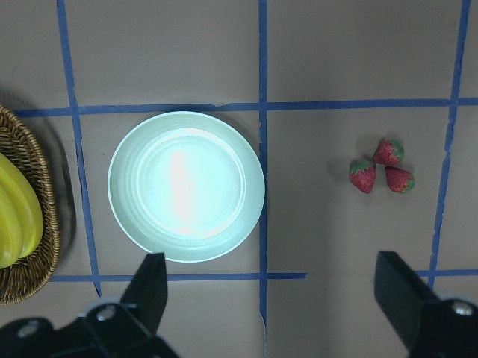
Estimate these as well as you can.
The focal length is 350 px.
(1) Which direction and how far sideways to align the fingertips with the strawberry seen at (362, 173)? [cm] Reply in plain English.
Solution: I'd say 12.8 cm to the right.
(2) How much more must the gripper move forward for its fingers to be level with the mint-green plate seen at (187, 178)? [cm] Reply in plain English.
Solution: Around 29.6 cm forward.
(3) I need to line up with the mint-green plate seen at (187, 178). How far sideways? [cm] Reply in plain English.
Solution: Close to 9.4 cm to the left.
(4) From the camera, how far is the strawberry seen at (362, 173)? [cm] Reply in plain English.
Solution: Close to 43.2 cm.
